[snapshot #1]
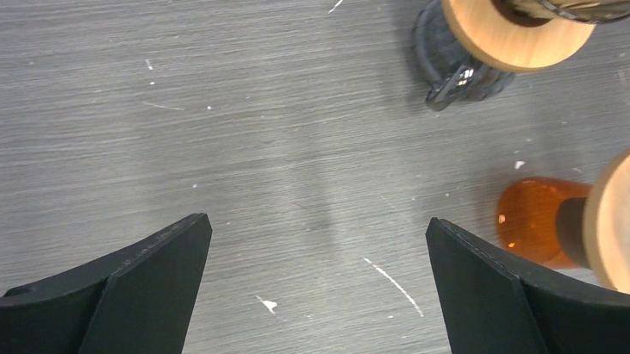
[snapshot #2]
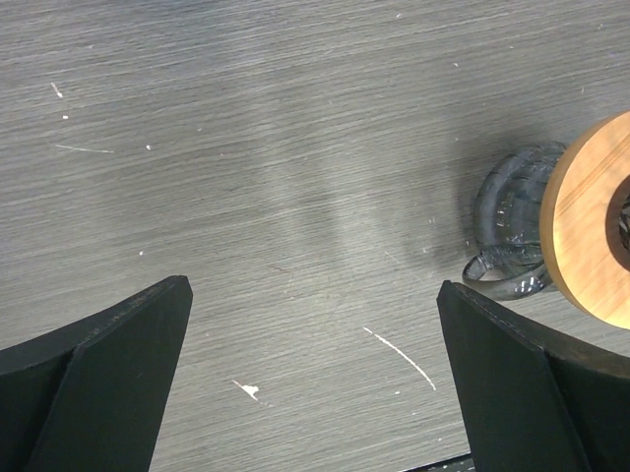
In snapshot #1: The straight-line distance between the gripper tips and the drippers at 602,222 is 0.190 meters.
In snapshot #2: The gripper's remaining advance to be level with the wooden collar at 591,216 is 0.066 meters.
